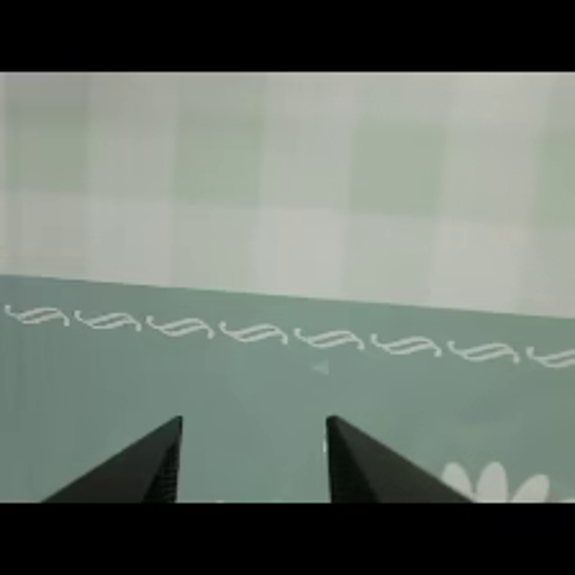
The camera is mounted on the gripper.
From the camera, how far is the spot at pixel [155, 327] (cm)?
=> I'd estimate 30.0 centimetres.
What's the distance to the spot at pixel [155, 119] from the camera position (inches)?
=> Close to 11.2 inches.
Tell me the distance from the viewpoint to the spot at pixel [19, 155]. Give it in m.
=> Estimated at 0.292 metres.
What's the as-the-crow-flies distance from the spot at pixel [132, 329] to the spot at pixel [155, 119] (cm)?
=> My estimate is 10.4 centimetres.
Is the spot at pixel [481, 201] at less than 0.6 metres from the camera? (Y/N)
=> Y
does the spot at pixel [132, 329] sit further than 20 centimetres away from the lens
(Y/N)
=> Y
